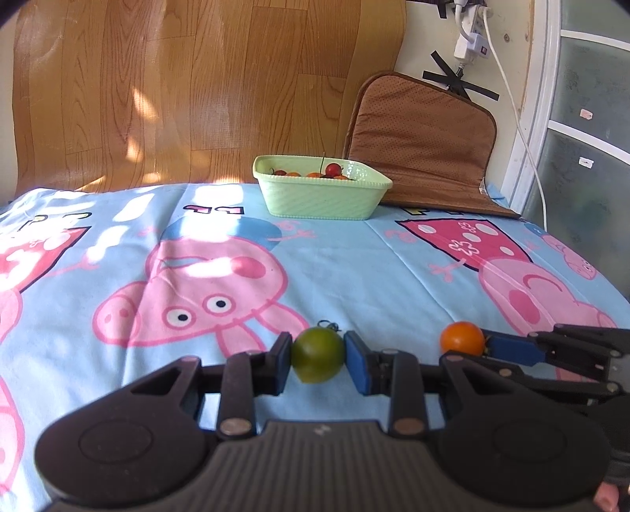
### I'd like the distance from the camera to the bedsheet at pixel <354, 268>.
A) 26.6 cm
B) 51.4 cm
A

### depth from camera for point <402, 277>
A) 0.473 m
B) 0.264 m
B

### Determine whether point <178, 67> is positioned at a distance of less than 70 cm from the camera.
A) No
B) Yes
B

